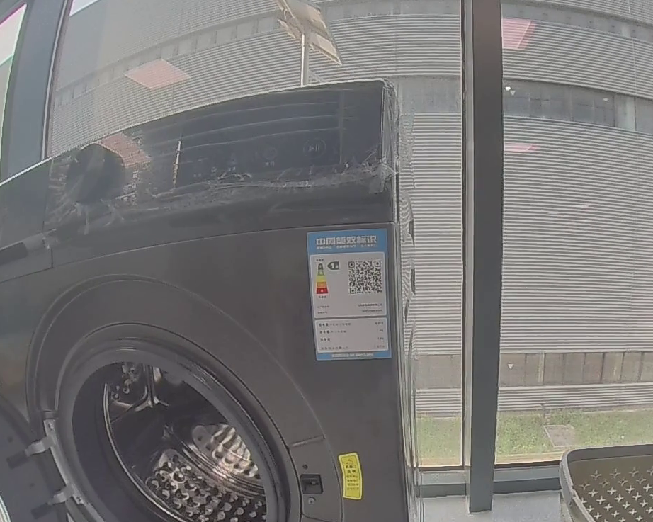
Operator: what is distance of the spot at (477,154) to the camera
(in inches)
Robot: approx. 30.1 inches
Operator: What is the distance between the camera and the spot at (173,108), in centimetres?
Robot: approx. 113.1 centimetres
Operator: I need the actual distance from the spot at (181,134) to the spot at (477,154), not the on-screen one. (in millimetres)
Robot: approx. 616 millimetres
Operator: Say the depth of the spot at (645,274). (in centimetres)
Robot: approx. 75.6 centimetres
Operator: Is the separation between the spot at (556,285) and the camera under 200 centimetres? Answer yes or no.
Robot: yes
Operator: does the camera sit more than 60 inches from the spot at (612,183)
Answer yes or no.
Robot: no
